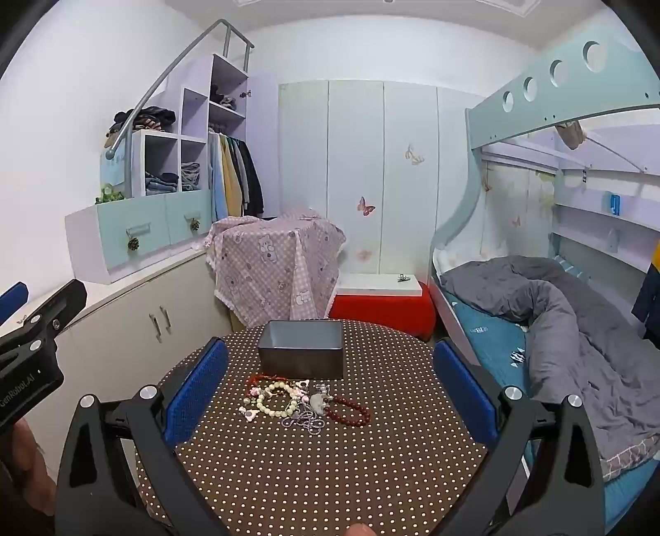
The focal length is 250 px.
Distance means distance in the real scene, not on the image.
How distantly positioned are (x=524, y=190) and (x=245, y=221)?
2.028m

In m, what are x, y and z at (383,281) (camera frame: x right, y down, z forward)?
(0.372, 0.087, 1.724)

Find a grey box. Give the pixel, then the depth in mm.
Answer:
(302, 351), 392 mm

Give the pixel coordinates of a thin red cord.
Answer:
[264, 379]

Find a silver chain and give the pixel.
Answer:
(307, 421)

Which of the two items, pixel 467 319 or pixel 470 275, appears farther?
pixel 470 275

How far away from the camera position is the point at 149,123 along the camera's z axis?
784 mm

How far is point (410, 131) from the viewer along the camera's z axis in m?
1.532

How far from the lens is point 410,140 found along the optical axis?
1554 mm

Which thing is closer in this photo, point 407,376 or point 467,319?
point 407,376

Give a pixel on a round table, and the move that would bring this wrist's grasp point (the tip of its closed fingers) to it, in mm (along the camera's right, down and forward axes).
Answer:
(330,474), offset (1, 211, 103)

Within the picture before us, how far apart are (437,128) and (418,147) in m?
0.212

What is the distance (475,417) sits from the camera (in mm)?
67

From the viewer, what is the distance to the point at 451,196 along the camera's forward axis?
1.621 m

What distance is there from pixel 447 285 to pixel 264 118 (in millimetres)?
1680

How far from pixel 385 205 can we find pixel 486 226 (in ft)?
2.621

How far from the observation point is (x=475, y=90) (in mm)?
1327

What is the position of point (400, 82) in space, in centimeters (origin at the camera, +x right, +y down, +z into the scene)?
(51.4, -134.0, 141.9)

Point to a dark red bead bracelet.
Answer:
(353, 410)

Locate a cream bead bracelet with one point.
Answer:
(275, 399)

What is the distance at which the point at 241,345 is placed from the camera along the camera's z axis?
508 millimetres

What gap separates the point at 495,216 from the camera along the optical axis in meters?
1.594

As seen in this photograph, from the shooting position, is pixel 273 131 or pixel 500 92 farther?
pixel 273 131
